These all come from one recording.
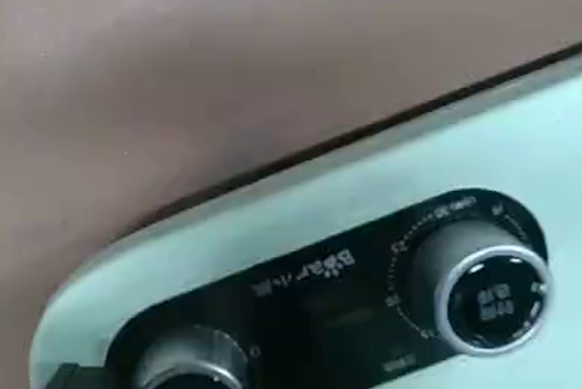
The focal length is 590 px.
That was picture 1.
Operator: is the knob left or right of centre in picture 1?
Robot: right
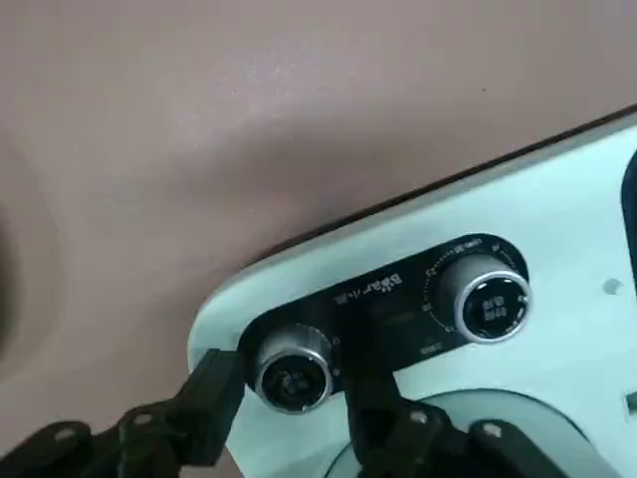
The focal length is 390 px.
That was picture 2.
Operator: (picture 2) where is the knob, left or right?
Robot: right
